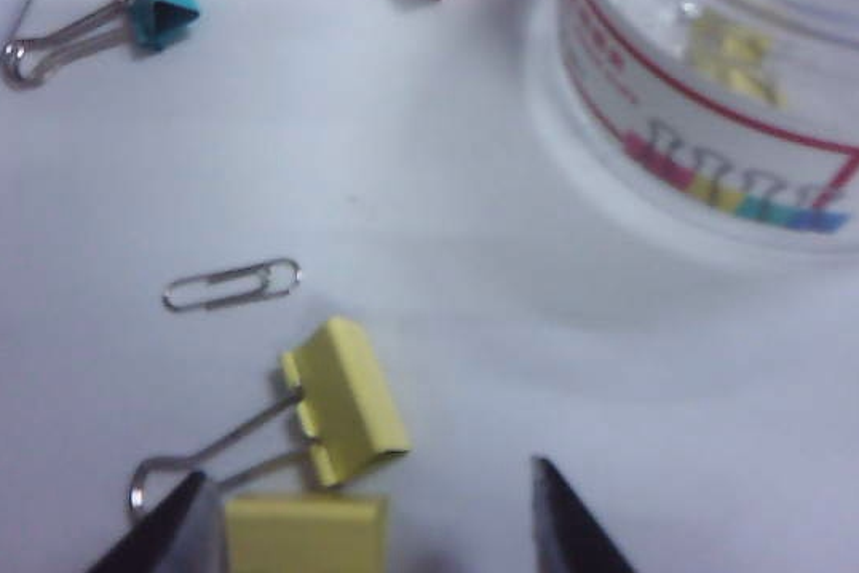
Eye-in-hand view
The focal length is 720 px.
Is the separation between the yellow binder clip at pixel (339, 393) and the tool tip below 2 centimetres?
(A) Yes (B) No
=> (B) No
